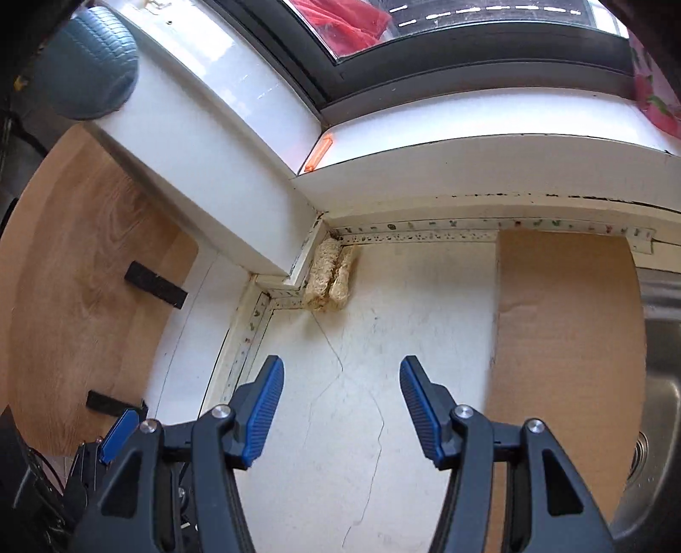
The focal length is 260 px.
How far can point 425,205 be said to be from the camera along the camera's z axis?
26.6 cm

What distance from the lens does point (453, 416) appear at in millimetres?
74

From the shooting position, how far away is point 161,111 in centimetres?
16.6

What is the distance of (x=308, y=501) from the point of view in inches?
8.39

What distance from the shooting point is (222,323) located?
1.135ft

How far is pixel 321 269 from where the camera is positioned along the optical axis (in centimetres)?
30.0

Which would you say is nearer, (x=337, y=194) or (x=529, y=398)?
(x=529, y=398)

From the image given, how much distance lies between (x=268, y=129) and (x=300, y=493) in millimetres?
418

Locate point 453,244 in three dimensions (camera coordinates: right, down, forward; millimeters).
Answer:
(124, -53, 270)

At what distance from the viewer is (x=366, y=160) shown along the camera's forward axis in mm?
248

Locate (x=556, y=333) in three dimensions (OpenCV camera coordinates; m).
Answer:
(0.181, 0.035, 0.164)

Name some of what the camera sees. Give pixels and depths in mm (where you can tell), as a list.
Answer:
- steel sink (659, 383)
- dark-framed window (468, 55)
- brown sheet (561, 340): 159 mm
- window sill (489, 149)

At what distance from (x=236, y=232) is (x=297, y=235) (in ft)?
0.294

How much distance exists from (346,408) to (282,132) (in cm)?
32.8

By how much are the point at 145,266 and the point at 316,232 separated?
0.720 ft

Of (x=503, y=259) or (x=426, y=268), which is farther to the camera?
(x=426, y=268)

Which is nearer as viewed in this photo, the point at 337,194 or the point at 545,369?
the point at 545,369

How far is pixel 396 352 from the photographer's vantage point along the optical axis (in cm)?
25.0
